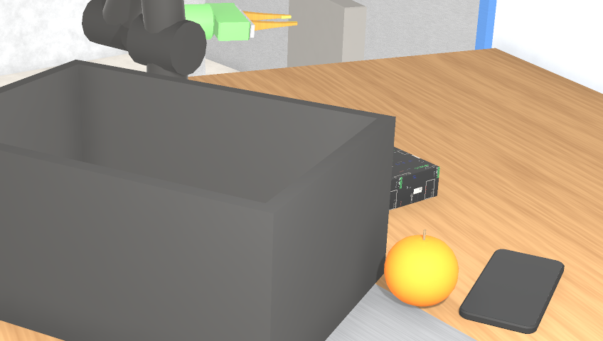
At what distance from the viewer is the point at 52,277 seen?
2.813 ft

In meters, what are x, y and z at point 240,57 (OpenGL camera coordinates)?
(-0.295, 0.547, -4.794)

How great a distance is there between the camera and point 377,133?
2.999 feet

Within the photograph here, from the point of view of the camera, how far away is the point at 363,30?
3623mm

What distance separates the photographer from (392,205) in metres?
1.16

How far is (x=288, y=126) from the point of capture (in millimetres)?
993

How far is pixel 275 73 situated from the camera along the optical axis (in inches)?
66.06

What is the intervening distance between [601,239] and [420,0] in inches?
111.39

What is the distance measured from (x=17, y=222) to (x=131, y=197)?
5.13 inches

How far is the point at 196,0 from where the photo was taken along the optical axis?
3027mm

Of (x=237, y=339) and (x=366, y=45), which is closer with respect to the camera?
(x=237, y=339)

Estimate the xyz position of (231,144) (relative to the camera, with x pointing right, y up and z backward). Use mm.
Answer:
(-73, 27, -1030)

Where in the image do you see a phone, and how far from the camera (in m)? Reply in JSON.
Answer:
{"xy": [513, 291], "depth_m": 0.972}

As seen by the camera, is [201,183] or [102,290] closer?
[102,290]

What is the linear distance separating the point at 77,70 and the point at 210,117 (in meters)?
0.17

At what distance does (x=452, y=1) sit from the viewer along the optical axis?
372.0cm

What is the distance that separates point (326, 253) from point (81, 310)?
0.22m

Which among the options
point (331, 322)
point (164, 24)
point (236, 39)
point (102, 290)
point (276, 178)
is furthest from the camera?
point (236, 39)
